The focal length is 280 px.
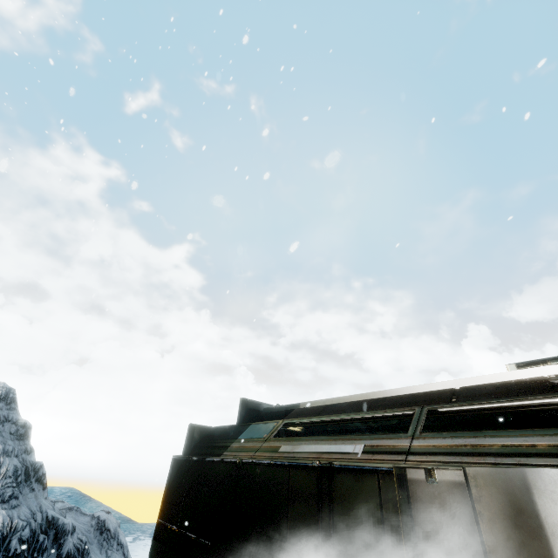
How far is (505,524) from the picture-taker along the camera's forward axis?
8.34 ft

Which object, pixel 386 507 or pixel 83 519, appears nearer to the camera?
pixel 386 507

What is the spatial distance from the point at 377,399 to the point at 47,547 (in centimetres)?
1025

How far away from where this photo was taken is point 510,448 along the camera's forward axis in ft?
10.7

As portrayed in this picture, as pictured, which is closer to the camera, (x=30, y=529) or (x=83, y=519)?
(x=30, y=529)

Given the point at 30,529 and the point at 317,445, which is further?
the point at 30,529

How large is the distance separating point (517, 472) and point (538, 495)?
0.63 feet

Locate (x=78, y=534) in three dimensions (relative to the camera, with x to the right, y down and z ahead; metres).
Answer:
(-7.30, 9.30, 10.17)

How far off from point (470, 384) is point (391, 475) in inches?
142

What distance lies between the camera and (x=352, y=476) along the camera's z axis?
13.2 feet

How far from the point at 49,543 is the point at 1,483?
226 cm

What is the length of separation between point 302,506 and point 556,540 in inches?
128

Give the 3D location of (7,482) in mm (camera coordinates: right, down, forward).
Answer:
(-8054, 6037, 8273)

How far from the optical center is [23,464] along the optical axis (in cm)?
920

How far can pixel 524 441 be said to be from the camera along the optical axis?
3.24 m

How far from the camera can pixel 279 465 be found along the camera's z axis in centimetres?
512

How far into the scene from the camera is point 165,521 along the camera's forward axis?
7191mm

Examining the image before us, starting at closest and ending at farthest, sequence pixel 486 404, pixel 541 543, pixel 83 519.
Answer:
1. pixel 541 543
2. pixel 486 404
3. pixel 83 519

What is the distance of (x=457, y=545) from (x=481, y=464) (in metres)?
0.88

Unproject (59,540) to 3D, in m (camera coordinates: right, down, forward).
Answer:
(-6.54, 7.79, 8.32)

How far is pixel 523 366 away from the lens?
24.8 feet

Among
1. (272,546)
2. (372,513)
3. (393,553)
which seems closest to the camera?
(393,553)

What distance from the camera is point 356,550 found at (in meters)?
3.59
